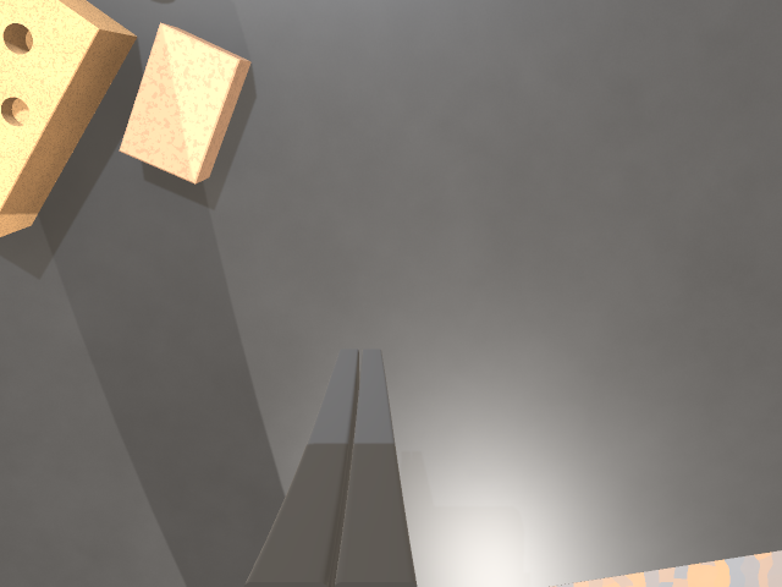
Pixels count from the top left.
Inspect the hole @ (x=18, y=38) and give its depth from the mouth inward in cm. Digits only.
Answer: 1.8
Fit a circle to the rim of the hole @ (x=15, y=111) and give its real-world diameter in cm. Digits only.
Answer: 1.3
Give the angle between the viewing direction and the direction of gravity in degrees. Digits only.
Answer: 17
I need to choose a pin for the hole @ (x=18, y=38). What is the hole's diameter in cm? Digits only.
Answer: 1.3
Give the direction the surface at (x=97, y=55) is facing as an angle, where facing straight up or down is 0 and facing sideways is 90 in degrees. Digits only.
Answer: 90
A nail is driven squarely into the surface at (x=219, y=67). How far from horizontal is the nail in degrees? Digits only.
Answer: 90
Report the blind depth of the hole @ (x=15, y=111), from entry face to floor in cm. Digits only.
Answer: 0.9
